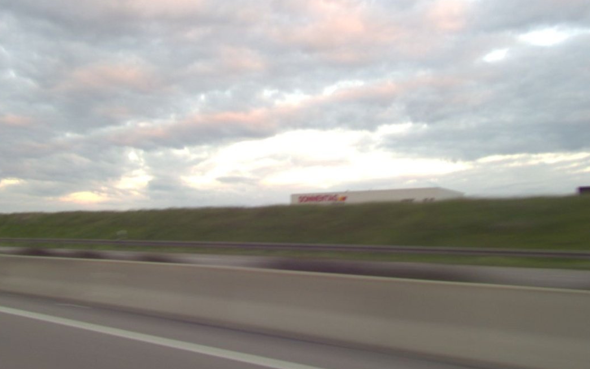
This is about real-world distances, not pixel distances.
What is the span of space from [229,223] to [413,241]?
15.1 meters

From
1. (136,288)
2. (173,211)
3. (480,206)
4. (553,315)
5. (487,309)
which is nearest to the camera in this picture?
(553,315)

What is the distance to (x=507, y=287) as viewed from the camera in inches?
234

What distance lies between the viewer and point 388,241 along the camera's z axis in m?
32.6

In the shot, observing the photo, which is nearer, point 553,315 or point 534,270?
point 553,315

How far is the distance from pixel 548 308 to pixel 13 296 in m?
10.3

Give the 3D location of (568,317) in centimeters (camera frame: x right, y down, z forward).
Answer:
(259, 123, 554)

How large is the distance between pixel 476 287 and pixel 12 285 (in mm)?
10041

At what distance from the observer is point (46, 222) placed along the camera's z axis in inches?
2253

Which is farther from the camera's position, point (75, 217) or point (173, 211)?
point (75, 217)

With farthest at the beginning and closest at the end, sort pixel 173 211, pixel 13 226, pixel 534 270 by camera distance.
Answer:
pixel 13 226, pixel 173 211, pixel 534 270

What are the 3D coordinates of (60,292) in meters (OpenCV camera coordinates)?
(-4.59, 2.05, 10.55)

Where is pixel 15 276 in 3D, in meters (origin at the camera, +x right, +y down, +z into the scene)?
(-6.20, 1.97, 11.92)

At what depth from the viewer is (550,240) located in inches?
1104

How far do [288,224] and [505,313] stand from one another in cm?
3239

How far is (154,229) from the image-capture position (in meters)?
45.7

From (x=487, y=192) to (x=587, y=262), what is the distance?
10.6 m

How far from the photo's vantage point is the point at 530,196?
32.7 m

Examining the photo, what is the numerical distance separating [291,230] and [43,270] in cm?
2655

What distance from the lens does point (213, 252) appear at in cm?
3507

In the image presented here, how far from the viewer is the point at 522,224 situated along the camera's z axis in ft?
97.2

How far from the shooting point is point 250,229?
39.7 m

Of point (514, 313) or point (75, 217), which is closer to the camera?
point (514, 313)
